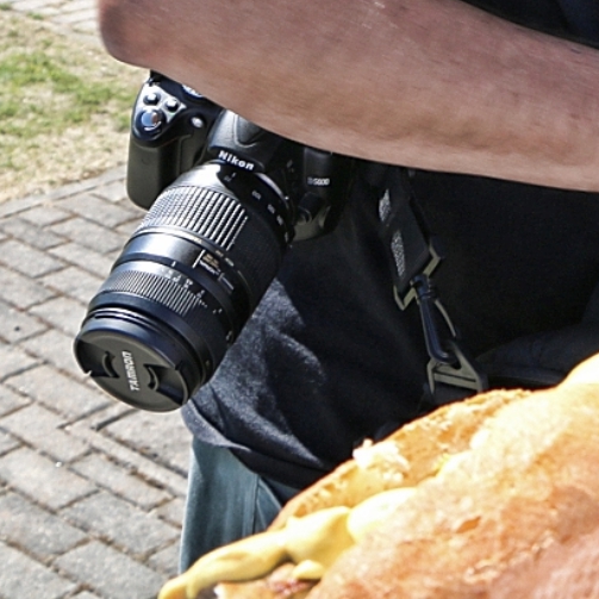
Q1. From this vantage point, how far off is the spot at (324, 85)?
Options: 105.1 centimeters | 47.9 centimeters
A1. 105.1 centimeters

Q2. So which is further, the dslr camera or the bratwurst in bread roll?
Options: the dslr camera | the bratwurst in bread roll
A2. the dslr camera

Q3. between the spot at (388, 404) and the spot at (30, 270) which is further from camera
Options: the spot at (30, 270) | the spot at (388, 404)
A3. the spot at (30, 270)

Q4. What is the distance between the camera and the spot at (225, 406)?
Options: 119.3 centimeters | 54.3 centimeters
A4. 119.3 centimeters

